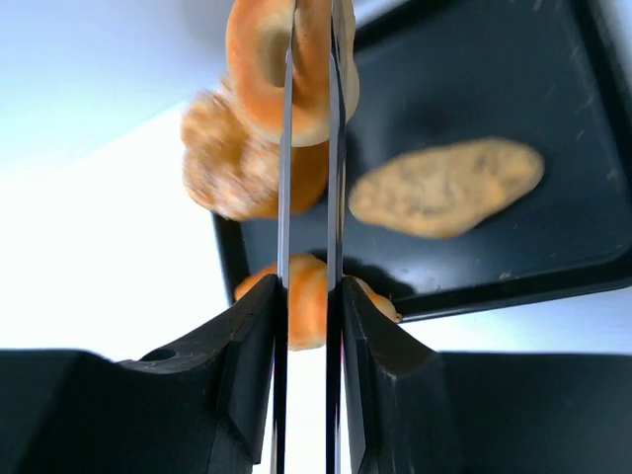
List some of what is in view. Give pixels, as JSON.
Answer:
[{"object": "ring bread", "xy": [252, 59]}]

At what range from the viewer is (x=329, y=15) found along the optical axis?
0.531ft

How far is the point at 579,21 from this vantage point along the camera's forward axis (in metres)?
0.26

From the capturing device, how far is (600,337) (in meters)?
0.25

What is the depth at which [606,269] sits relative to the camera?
0.803 ft

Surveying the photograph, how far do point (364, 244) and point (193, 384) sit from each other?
0.939 feet

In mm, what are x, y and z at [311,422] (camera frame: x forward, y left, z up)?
(358, 12, -174)

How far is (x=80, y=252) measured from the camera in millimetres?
540

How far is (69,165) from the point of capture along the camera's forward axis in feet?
1.79

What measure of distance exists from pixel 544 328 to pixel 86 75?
439 millimetres

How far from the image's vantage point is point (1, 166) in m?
0.51

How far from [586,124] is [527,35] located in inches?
3.06

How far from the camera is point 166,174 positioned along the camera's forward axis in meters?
0.45

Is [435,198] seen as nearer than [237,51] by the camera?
No

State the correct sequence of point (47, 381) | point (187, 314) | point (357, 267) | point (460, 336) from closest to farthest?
point (47, 381), point (460, 336), point (357, 267), point (187, 314)

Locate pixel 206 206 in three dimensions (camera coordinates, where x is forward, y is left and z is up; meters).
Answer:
(0.320, 0.097, 0.023)

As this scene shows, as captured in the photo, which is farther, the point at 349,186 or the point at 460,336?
the point at 349,186

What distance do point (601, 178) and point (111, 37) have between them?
383mm
